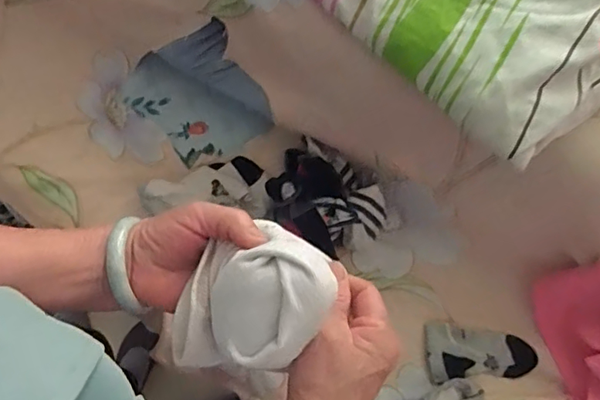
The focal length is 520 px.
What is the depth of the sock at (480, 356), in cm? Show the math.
Opposite edges: (424, 361), (537, 353)
Actual span ≈ 14.9 cm
Apparent span = √((537 - 424)² + (361 - 353)²) = 113 px
Distance from the camera = focal length · actual span / apparent span = 520 · 14.9 / 113 = 68.6 cm
